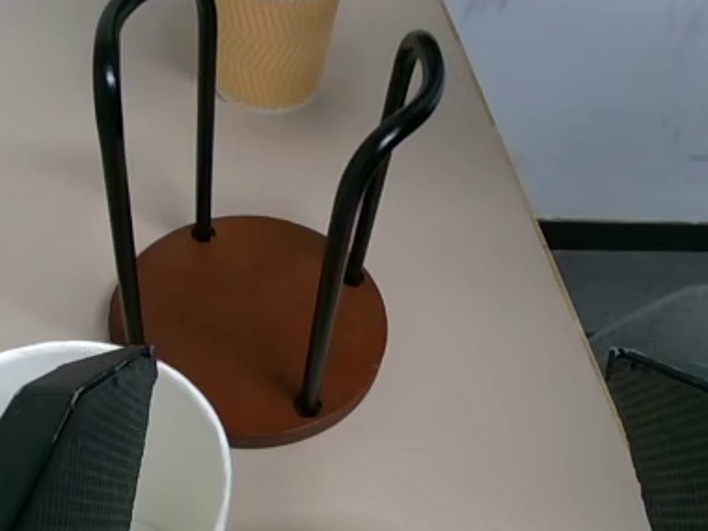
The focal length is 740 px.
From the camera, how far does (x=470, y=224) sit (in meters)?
0.34

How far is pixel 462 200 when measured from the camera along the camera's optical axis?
352 millimetres

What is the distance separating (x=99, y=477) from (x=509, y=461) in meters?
0.21

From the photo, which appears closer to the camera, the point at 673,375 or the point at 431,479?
the point at 673,375

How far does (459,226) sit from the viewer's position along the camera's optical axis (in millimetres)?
339

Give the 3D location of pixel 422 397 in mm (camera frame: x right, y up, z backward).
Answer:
(26, -50, -275)

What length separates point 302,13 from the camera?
33.4 cm

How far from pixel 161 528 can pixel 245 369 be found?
0.211ft

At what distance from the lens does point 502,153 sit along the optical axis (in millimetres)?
380

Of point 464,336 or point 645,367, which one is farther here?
point 464,336

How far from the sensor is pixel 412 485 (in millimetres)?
251

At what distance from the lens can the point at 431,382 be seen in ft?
0.92

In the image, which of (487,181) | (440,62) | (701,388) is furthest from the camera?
(487,181)

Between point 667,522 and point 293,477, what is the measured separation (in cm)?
17.2

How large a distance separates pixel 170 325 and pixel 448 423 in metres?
0.11

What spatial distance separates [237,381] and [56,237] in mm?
104

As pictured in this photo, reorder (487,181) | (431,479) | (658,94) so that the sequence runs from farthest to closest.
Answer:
1. (658,94)
2. (487,181)
3. (431,479)

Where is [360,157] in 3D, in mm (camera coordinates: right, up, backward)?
(1, 25, -176)

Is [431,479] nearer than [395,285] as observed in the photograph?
Yes

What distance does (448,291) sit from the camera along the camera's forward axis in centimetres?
31.2

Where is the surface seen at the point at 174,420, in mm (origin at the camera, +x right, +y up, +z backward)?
(-45, -39, -180)

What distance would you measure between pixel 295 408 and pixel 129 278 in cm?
7.4

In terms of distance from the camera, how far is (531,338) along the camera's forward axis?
304mm
